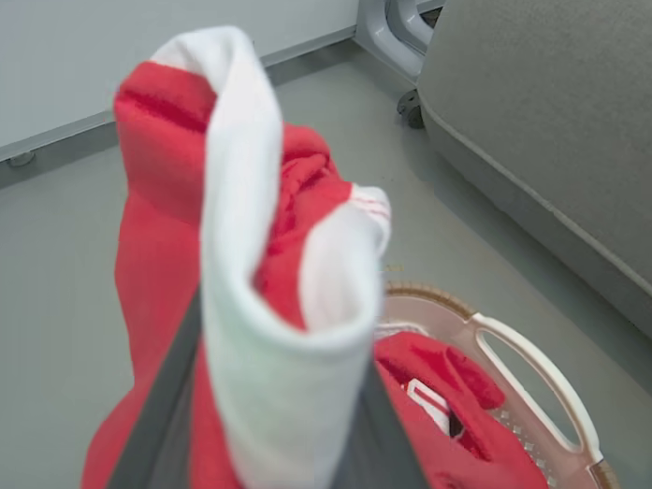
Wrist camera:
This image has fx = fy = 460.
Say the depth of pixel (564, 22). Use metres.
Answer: 0.393 m, roughly.
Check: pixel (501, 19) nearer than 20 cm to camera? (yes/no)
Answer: no
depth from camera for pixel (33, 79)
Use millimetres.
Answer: Around 470 mm.
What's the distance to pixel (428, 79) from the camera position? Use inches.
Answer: Pixel (428, 79) sits about 21.4 in away.
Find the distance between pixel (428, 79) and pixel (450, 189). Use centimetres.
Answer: Approximately 16.2 cm.
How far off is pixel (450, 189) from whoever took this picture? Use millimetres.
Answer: Pixel (450, 189) sits about 644 mm away.
